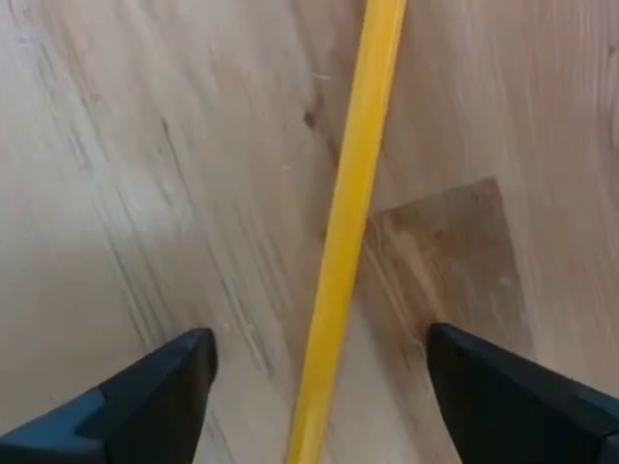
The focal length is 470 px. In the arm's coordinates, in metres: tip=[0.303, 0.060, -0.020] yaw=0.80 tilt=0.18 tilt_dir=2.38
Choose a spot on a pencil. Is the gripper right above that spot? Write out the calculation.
Pencil: at (346, 246)
Where the gripper would land: (313, 347)
Offset right in the picture ≈ 0.005 m
Offset up in the picture ≈ 0.025 m
Picture right, in the arm's axes = (cos(yaw), sin(yaw)) = (cos(0.80), sin(0.80)) = (0.697, 0.717)
Picture up, in the arm's axes = (-sin(yaw), cos(yaw)) = (-0.717, 0.697)
Move = offset right · picture right + offset up · picture up = 0.005 · (0.697, 0.717) + 0.025 · (-0.717, 0.697) = (-0.014, 0.021) m
Target = tip + move = (0.303, 0.060) + (-0.014, 0.021) = (0.289, 0.081) m
Distance to move = √((-0.014)² + 0.021²) = 0.025 m
Lined up (within 0.02 m)? 0.025 ≥ 0.02, so no
